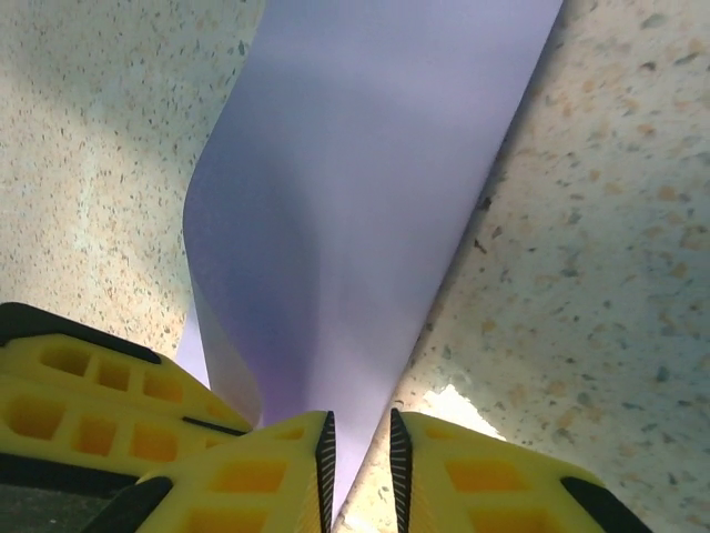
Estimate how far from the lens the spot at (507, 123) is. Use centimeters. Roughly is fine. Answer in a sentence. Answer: In camera coordinates, the spot at (507, 123) has a depth of 10 cm.
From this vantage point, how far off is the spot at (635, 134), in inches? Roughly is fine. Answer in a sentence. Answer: Seen from the camera, the spot at (635, 134) lies at a depth of 3 in.
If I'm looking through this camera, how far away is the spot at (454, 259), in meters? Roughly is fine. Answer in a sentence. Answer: The spot at (454, 259) is at a depth of 0.11 m.
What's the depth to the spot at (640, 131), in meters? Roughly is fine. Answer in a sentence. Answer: From the viewpoint of this photo, the spot at (640, 131) is 0.08 m away.
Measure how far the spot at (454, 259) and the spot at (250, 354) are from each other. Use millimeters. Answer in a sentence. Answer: The distance of the spot at (454, 259) from the spot at (250, 354) is about 86 mm.
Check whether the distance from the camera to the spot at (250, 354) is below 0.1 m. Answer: No.
